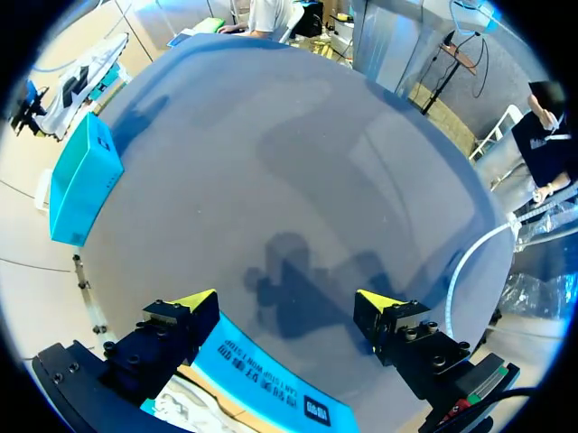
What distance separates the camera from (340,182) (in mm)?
320

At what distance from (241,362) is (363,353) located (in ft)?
0.671

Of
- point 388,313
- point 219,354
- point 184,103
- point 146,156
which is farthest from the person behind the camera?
point 184,103

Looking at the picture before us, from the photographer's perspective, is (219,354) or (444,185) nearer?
(219,354)

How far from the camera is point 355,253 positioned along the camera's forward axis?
0.293m

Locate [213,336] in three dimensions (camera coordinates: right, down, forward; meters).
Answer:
(-0.100, 0.156, 0.211)

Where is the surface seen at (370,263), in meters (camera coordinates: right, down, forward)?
(0.137, 0.071, 0.287)

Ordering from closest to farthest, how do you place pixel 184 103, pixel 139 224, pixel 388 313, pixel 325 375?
pixel 388 313
pixel 325 375
pixel 139 224
pixel 184 103

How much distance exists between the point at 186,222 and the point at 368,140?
38.7cm

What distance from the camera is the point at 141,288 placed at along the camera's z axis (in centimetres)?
29.6

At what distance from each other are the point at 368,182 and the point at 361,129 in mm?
124

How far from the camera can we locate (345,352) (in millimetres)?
257

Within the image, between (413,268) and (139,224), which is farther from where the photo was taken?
(139,224)

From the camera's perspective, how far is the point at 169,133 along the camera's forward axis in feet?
1.226

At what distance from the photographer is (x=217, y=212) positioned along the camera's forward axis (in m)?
0.320

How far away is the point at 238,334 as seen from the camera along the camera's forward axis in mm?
262

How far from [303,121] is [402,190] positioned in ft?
0.782

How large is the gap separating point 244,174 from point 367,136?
25.6 centimetres

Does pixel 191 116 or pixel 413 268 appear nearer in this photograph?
pixel 413 268

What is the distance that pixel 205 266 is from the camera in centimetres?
30.1

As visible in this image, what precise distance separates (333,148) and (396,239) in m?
0.202

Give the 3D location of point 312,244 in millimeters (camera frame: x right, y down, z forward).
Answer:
(40, 38, 300)

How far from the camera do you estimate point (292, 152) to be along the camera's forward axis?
1.108 feet
